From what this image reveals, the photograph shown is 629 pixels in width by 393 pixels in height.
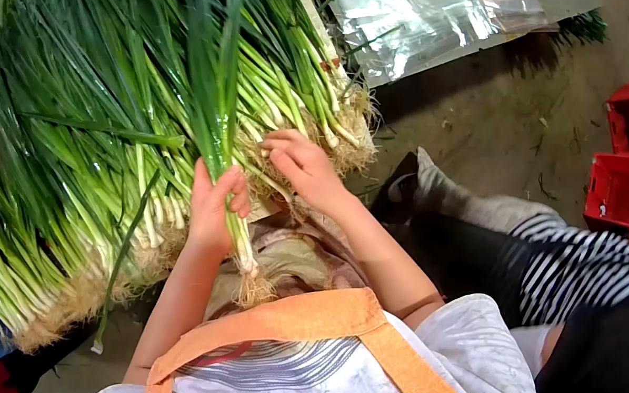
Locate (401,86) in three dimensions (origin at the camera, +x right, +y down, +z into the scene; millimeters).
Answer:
(497, -576, 1666)

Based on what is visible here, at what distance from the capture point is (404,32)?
0.564 metres

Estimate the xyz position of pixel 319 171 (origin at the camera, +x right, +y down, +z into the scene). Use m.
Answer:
(0.006, -0.031, 0.412)

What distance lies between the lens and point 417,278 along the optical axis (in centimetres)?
42.3

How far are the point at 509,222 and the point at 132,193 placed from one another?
67.8cm

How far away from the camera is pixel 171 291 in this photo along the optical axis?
1.197 feet

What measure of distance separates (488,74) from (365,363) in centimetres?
167.1

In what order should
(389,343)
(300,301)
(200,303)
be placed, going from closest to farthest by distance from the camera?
(389,343) < (300,301) < (200,303)

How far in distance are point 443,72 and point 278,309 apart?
137.9 cm

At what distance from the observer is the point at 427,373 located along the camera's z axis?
22.3cm

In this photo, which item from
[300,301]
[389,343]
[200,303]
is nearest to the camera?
[389,343]

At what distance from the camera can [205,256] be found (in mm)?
367

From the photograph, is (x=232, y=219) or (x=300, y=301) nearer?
(x=300, y=301)

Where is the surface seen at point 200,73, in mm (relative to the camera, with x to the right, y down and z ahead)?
(-141, -157, 373)

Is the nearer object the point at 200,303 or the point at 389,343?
the point at 389,343

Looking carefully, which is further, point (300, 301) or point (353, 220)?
point (353, 220)

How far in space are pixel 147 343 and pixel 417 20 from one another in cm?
72.5

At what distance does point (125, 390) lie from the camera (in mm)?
267

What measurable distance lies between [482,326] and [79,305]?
2.248ft

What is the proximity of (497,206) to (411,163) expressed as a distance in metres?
0.783

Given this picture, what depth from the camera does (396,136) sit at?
1410mm

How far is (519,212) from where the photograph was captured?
1.819 ft

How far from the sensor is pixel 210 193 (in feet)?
1.193
